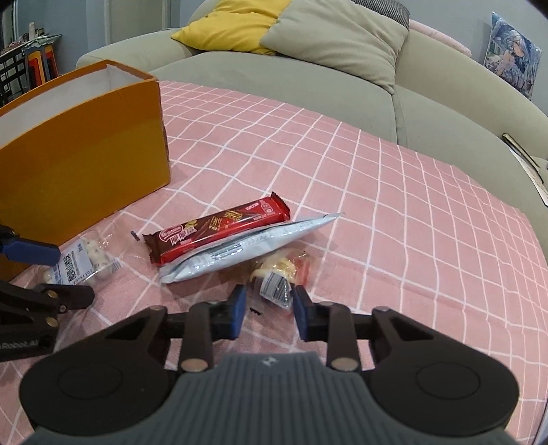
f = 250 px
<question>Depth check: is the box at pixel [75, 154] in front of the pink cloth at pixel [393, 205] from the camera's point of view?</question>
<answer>Yes</answer>
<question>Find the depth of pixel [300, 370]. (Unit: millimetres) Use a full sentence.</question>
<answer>The estimated depth of pixel [300, 370] from the camera is 54 mm.</answer>
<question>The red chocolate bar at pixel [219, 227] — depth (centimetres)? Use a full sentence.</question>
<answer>The camera is separated from the red chocolate bar at pixel [219, 227] by 20.6 cm.</answer>
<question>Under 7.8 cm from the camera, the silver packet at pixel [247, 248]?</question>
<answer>No</answer>
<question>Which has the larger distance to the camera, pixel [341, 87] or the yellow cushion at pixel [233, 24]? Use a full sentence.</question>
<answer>Of pixel [341, 87] and the yellow cushion at pixel [233, 24], the one with the larger depth is the yellow cushion at pixel [233, 24].</answer>
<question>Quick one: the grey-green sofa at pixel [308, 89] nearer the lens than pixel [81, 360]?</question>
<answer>No</answer>
